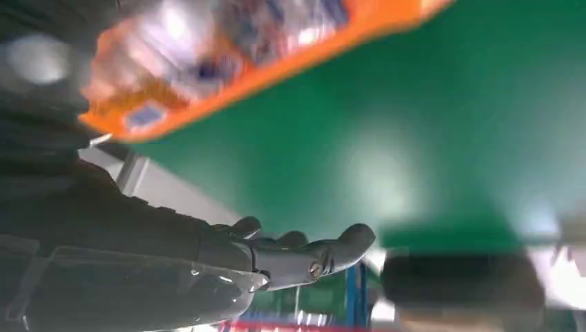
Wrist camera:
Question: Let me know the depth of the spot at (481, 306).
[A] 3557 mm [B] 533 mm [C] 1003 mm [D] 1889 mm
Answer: B

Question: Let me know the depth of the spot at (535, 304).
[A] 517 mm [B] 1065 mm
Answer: A

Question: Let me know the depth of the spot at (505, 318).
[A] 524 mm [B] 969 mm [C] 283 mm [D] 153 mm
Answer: A

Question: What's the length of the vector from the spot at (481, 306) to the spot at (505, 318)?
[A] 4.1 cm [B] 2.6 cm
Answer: A

